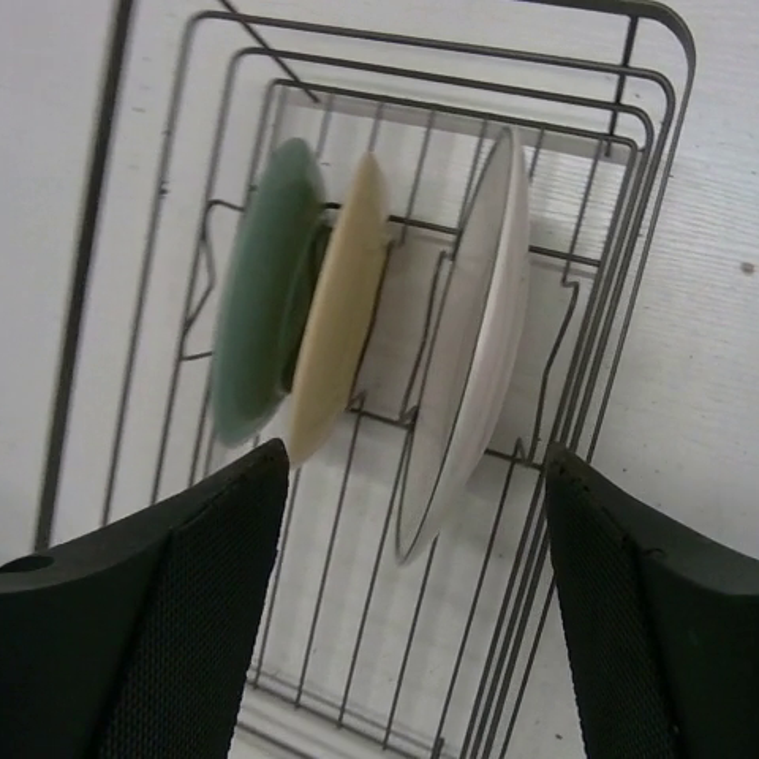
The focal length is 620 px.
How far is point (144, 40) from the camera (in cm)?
39.9
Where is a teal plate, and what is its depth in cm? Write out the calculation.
Location: (279, 241)
Edges: (230, 444), (305, 143)
Size in the image = √((305 − 230)² + (444 − 143)²) = 310 px
Real size ≈ 13.2 cm
Depth = focal length × real size / size in the image = 620 × 13.2 / 310 = 26.4 cm
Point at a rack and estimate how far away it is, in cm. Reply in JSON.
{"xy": [413, 657], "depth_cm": 38.1}
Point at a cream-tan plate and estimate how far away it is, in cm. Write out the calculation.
Location: (339, 317)
Edges: (299, 464), (380, 171)
Size in the image = √((380 − 299)² + (464 − 171)²) = 304 px
Real size ≈ 12.7 cm
Depth = focal length × real size / size in the image = 620 × 12.7 / 304 = 25.9 cm
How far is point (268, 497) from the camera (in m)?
0.133
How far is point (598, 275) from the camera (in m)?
0.333
